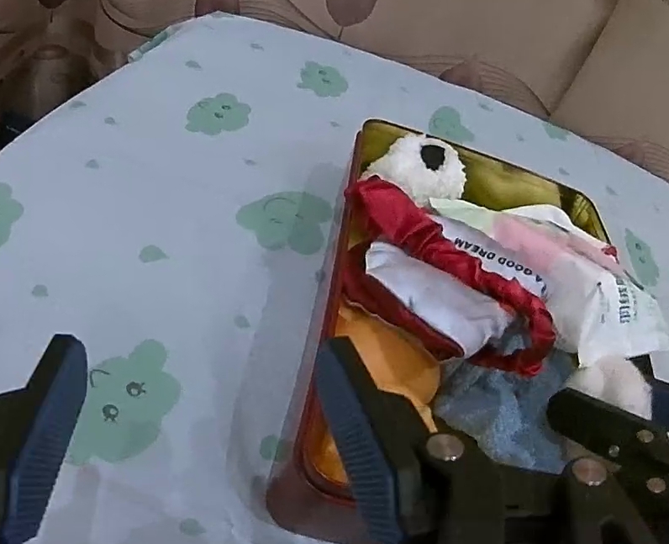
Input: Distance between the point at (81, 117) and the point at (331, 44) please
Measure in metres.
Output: Somewhere around 0.293 meters.
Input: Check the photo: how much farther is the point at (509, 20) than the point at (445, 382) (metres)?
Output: The gap is 0.236 meters.
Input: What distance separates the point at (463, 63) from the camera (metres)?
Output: Roughly 0.511 meters.
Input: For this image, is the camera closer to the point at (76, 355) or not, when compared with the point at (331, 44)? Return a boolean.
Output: True
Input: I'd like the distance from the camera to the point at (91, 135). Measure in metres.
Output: Roughly 0.302 meters.
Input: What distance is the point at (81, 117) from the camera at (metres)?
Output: Around 0.313 meters.
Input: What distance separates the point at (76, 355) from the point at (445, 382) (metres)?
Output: Roughly 0.168 meters in a straight line.
